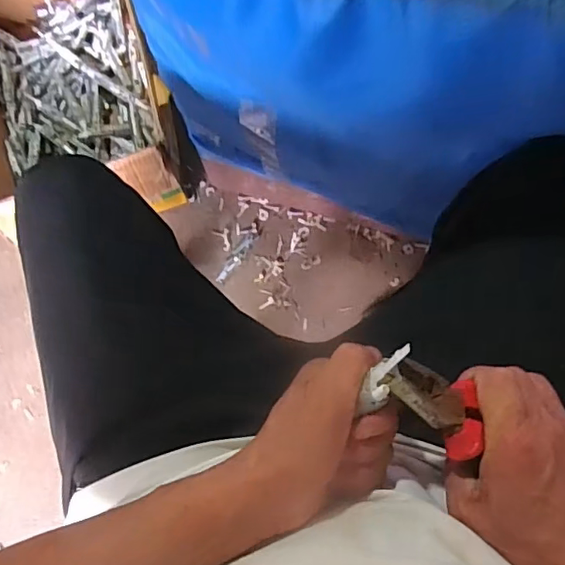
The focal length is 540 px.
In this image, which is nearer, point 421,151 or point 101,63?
point 421,151

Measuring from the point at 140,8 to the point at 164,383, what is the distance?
0.387m

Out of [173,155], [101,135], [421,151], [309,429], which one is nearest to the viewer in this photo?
[309,429]

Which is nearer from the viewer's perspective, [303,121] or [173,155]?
[303,121]

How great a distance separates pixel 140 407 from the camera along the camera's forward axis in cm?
40.6

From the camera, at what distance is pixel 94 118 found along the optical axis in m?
1.019

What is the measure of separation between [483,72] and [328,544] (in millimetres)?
337

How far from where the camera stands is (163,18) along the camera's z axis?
574 mm

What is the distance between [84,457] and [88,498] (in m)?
0.035

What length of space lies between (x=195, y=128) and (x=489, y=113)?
44.2 cm

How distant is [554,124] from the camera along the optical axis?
506 mm

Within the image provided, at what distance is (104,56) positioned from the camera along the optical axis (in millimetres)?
1049

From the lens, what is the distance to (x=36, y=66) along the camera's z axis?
104.1 centimetres

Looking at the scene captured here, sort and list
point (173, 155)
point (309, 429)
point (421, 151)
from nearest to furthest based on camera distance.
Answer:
point (309, 429) < point (421, 151) < point (173, 155)

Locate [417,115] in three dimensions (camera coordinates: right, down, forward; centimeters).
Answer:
(11.4, -13.4, 49.8)

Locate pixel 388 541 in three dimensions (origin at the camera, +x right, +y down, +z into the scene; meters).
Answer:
(0.056, 0.138, 0.266)

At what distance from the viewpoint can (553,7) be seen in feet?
1.148

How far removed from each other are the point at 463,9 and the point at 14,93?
91.0cm

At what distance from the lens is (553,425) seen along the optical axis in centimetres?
27.8

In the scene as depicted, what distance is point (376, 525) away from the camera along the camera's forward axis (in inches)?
10.78

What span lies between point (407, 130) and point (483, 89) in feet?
0.339

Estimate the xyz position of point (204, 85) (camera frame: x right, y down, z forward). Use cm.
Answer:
(-8.5, -20.3, 63.5)
